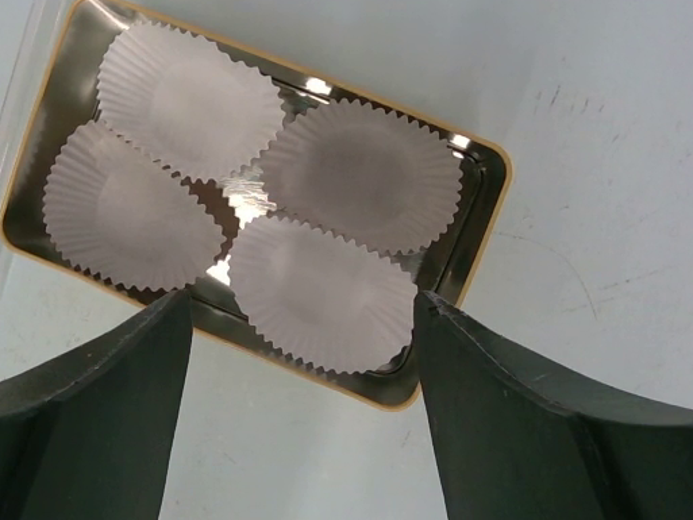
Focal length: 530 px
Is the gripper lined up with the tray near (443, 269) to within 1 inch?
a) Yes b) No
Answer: b
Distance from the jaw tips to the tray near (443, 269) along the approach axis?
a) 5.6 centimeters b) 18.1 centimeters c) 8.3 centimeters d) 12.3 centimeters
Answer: a
